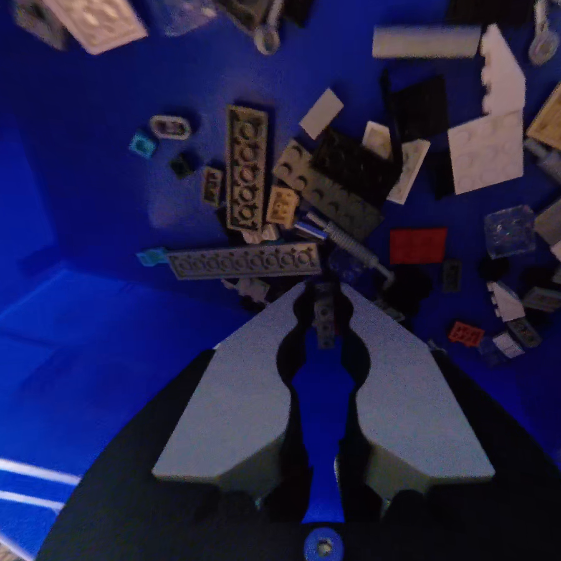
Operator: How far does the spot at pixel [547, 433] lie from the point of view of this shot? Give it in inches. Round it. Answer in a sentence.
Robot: It's roughly 5 inches from the lens.
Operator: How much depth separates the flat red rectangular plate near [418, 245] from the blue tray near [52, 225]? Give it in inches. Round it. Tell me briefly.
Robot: Estimated 2 inches.
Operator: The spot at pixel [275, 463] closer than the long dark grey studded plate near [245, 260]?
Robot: yes
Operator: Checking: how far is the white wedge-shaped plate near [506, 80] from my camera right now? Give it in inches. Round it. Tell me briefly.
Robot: Somewhere near 4 inches.
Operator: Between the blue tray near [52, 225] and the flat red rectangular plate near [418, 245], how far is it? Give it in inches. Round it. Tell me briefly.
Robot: Somewhere around 7 inches.
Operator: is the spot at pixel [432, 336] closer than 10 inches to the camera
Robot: yes
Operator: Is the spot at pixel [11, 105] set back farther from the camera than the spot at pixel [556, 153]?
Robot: yes
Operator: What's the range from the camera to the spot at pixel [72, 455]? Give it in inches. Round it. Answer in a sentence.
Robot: The depth is 5 inches.
